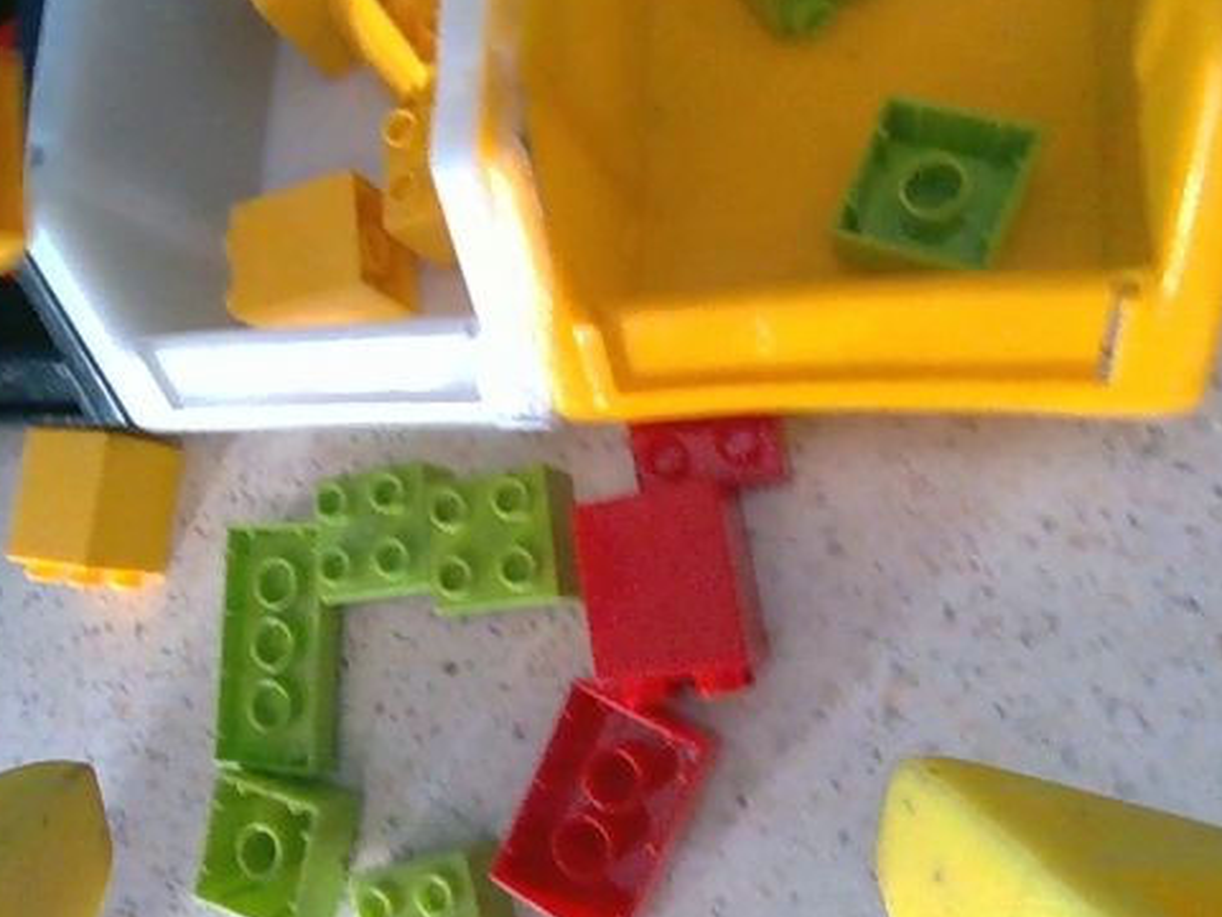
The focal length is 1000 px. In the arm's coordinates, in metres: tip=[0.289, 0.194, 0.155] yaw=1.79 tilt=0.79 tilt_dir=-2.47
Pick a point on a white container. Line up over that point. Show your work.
White container: pixel (174, 113)
Where the gripper would land: (756, 734)
Offset right in the image ~ -0.133 m
Offset up in the image ~ 0.163 m
Image right, in the arm's axes = (cos(yaw), sin(yaw)) = (cos(1.79), sin(1.79)) = (-0.217, 0.976)
Image up, in the arm's axes = (-sin(yaw), cos(yaw)) = (-0.976, -0.217)
Move = offset right * image right + offset up * image up = -0.133 * (-0.217, 0.976) + 0.163 * (-0.976, -0.217) = (-0.130, -0.165) m
Target = tip + move = (0.289, 0.194) + (-0.130, -0.165) = (0.159, 0.029) m
Distance to move = sqrt((-0.130)**2 + (-0.165)**2) = 0.210 m
Lined up before the move (within 0.02 m)? 0.210 >= 0.02, so no
